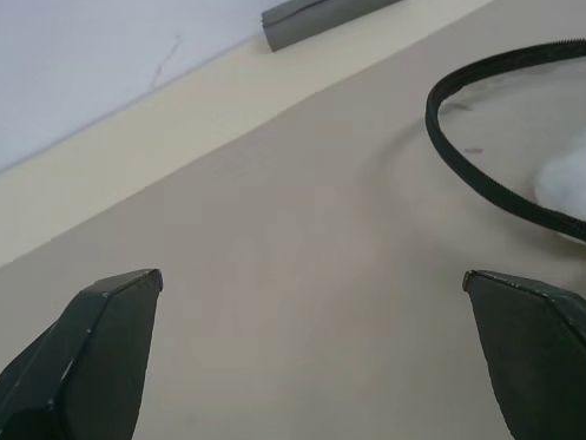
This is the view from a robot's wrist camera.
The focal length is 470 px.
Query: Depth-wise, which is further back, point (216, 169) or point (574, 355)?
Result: point (216, 169)
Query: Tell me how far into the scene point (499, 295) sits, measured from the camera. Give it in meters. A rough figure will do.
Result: 0.09m
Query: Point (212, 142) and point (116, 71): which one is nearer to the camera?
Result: point (212, 142)
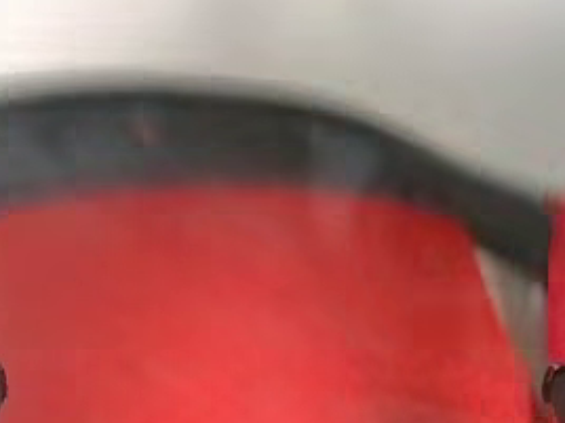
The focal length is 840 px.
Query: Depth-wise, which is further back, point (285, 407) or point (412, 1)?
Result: point (412, 1)
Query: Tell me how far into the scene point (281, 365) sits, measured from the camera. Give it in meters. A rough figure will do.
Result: 0.15m
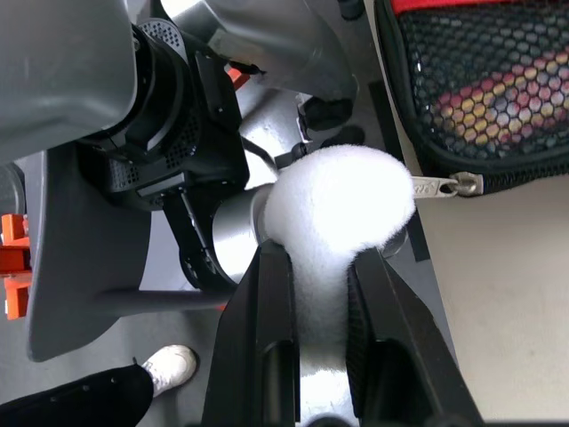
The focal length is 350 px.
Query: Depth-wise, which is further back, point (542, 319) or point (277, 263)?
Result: point (542, 319)
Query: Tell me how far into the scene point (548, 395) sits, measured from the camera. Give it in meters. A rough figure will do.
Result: 0.13m
